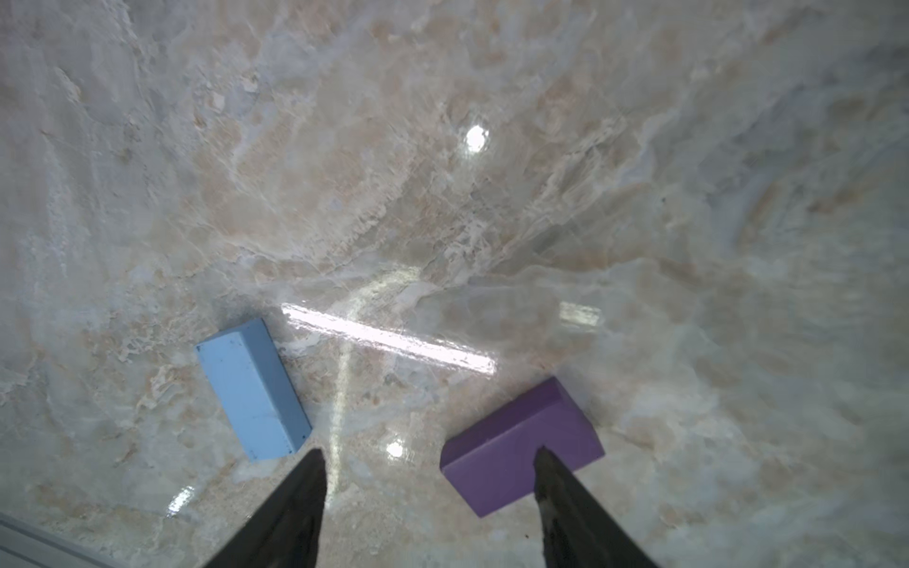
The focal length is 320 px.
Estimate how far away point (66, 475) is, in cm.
21.0
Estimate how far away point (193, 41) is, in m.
0.12
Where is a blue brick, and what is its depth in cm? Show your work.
Position in the image: (255, 388)
Endpoints: (226, 330), (284, 456)
Size in pixels = sqrt((284 - 226)^2 + (456 - 330)^2) = 139 px
Physical size: about 6.2 cm
Depth = focal length * physical size / size in pixels = 320 * 6.2 / 139 = 14.3 cm
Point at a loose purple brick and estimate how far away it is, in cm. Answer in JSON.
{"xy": [517, 443], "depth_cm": 12.9}
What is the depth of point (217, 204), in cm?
14.2
